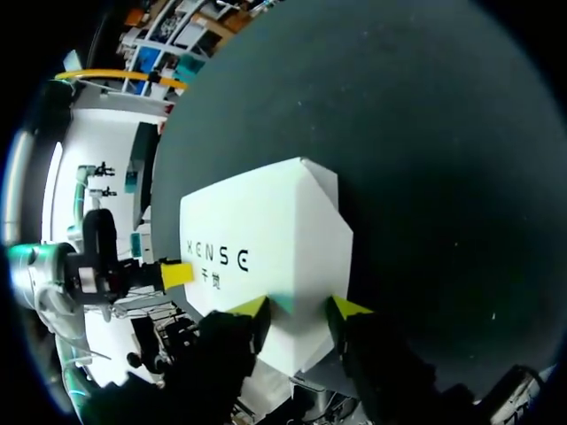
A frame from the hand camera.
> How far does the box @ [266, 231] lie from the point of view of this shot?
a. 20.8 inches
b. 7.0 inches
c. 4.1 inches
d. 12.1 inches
c. 4.1 inches
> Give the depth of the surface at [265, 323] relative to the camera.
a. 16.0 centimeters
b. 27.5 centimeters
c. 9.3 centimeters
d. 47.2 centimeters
c. 9.3 centimeters
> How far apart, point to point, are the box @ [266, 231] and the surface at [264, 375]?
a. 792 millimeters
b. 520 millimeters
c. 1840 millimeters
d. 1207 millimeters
c. 1840 millimeters
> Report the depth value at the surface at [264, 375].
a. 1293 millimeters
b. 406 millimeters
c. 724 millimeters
a. 1293 millimeters
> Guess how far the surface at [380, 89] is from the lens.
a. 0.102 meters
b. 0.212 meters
a. 0.102 meters
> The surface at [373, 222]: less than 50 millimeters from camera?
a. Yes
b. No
b. No
